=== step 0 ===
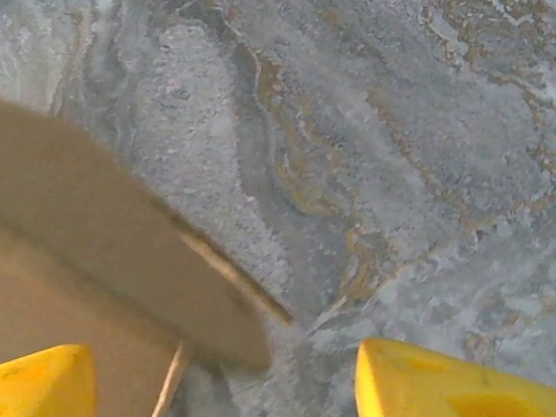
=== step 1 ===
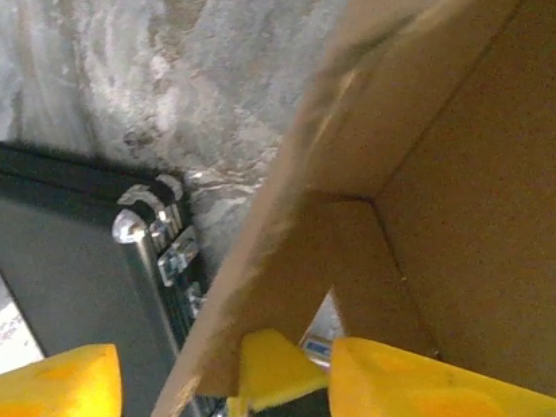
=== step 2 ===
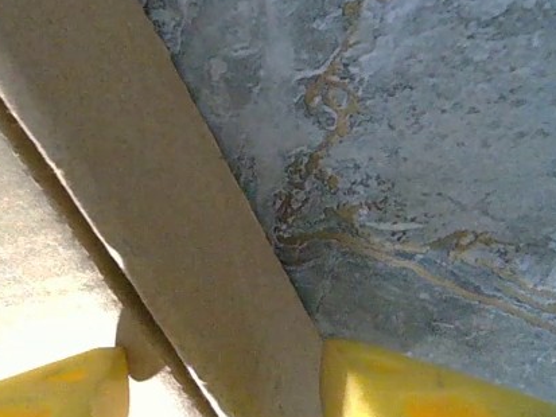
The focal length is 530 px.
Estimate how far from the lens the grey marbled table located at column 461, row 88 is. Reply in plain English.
The depth is 88 millimetres.

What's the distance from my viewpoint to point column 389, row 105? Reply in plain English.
Maybe 94 millimetres.

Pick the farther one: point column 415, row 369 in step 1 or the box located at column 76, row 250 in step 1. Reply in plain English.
I think the box located at column 76, row 250 in step 1.

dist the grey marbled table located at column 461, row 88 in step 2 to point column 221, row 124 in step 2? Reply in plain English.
I'd say 45 millimetres.

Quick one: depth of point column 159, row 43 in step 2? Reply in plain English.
It's 96 millimetres away.

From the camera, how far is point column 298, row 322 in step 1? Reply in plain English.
Maybe 235 millimetres.

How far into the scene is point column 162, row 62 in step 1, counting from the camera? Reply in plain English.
It's about 312 millimetres away.

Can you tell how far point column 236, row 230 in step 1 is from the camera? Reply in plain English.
It's about 378 millimetres away.

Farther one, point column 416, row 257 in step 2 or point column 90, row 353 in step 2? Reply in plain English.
Point column 416, row 257 in step 2 is further away.

